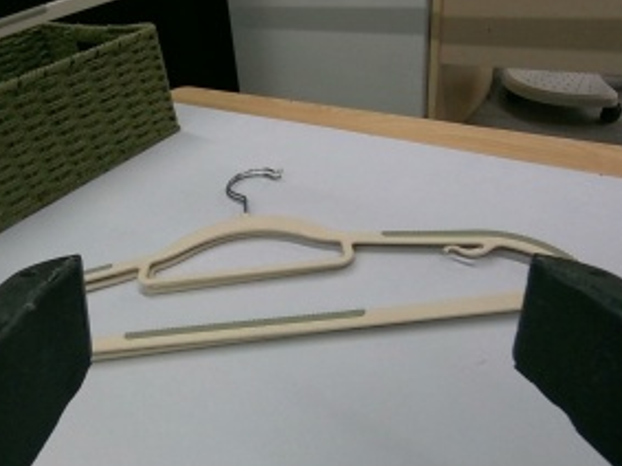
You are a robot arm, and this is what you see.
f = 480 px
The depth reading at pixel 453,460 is 21.9 centimeters.
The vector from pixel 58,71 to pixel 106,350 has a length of 28.8 centimeters.
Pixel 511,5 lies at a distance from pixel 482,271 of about 125.9 centimeters.
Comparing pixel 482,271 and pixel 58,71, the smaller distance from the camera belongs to pixel 482,271.
